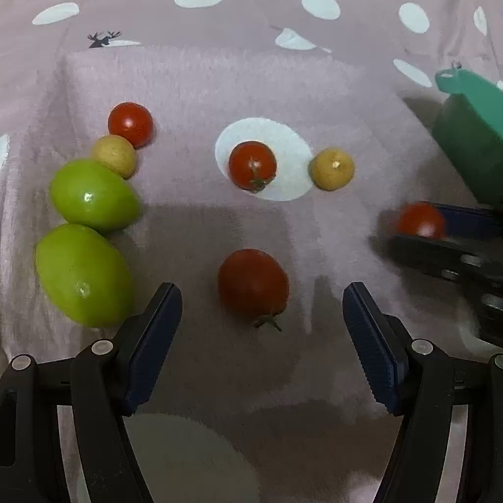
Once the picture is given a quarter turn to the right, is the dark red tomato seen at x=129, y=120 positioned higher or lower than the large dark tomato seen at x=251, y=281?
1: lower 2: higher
2
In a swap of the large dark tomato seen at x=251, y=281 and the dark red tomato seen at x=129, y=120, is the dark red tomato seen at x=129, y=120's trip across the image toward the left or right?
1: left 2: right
2
